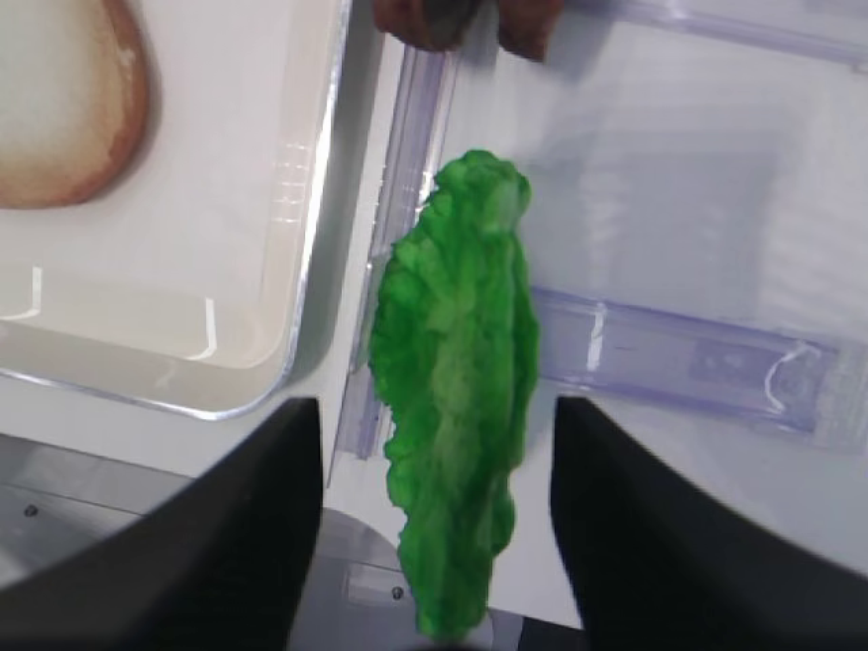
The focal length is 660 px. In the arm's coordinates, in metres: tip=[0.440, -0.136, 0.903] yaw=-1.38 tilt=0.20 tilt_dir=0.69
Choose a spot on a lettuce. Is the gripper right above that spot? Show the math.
Lettuce: pixel (460, 408)
Where the gripper would land: (448, 387)
Error right in the picture ≈ 0.003 m
Error up in the picture ≈ -0.004 m
Picture right, in the arm's axes = (cos(yaw), sin(yaw)) = (cos(-1.38), sin(-1.38)) = (0.190, -0.982)
Picture up, in the arm's axes = (-sin(yaw), cos(yaw)) = (0.982, 0.190)
Move = error right * picture right + error up * picture up = 0.003 * (0.190, -0.982) + (-0.004) * (0.982, 0.190) = (-0.003, -0.004) m
Target = tip + move = (0.440, -0.136) + (-0.003, -0.004) = (0.437, -0.140) m
Distance to move = sqrt((-0.003)^2 + (-0.004)^2) = 0.005 m
Lined up (within 0.02 m)? 0.005 < 0.02, so yes
